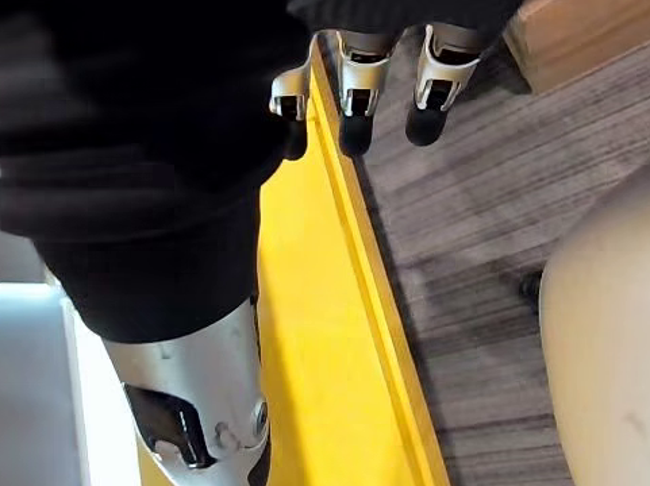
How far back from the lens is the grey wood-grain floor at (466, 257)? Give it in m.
0.619 metres
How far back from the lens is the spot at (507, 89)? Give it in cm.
61.7 centimetres
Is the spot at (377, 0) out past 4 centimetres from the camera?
yes
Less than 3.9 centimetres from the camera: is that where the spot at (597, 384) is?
no
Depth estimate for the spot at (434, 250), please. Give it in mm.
645 millimetres
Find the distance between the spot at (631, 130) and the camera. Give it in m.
0.538 metres
